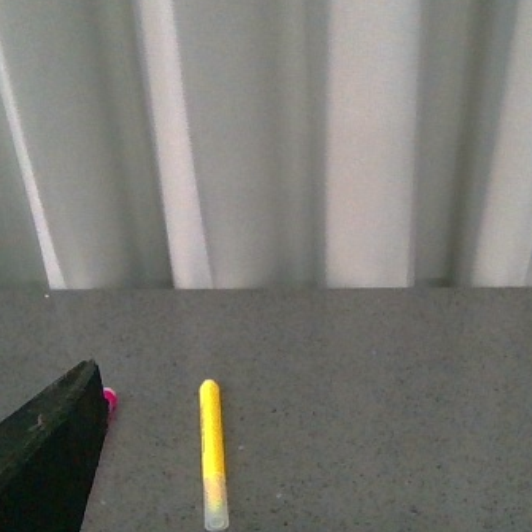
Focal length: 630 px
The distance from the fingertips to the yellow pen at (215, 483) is 36.5 centimetres.
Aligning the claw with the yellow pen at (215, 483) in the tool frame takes 6.8 centimetres to the left and 28.8 centimetres down.
